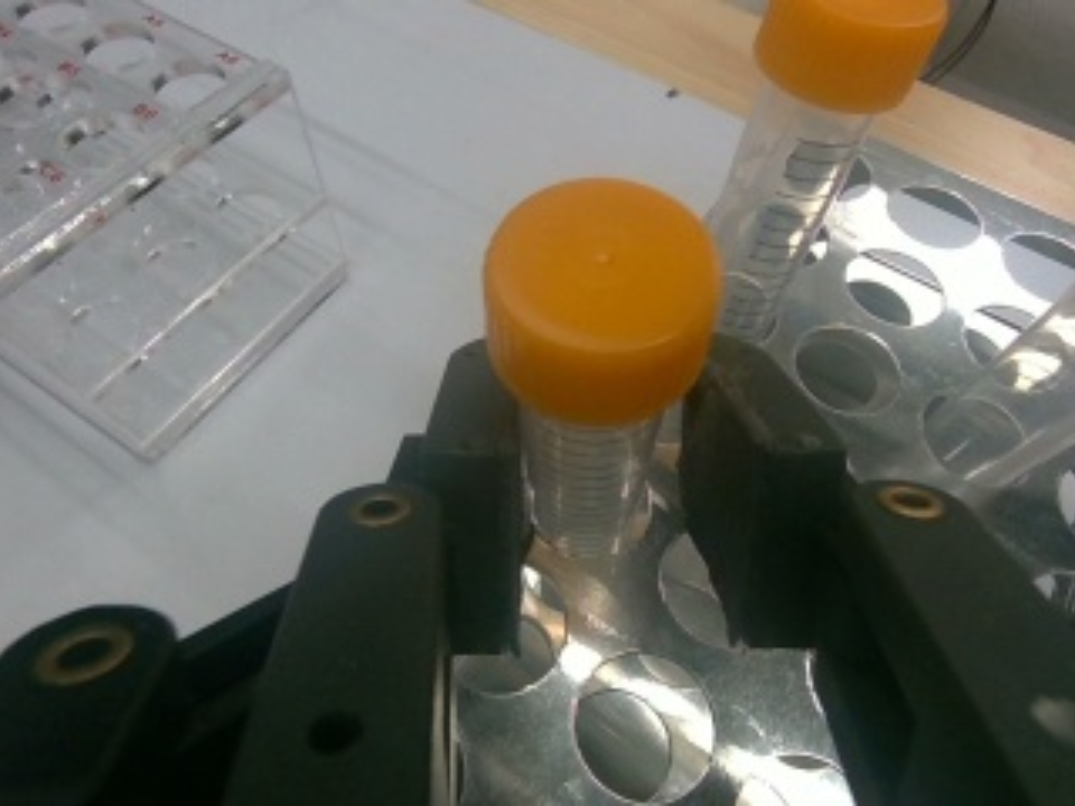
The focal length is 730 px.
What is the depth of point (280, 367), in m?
0.209
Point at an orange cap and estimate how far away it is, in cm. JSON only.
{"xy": [603, 263], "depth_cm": 5.6}
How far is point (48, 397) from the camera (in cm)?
20.1
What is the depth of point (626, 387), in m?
0.056
